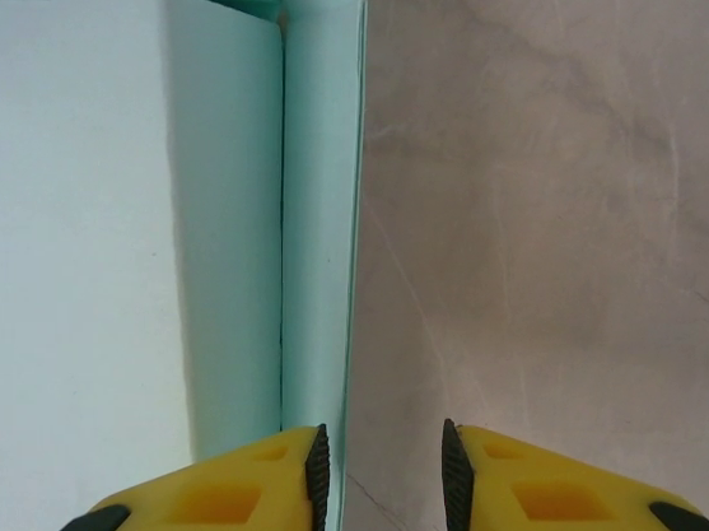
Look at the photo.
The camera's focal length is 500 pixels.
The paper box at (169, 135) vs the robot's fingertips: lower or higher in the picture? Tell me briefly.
In the picture, the paper box at (169, 135) appears higher than the robot's fingertips.

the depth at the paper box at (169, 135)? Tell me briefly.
Its depth is about 7.4 centimetres.

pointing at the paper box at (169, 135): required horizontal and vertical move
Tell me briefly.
Roughly 3.3 centimetres to the left and 5.7 centimetres up.

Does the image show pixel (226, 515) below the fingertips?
Yes.

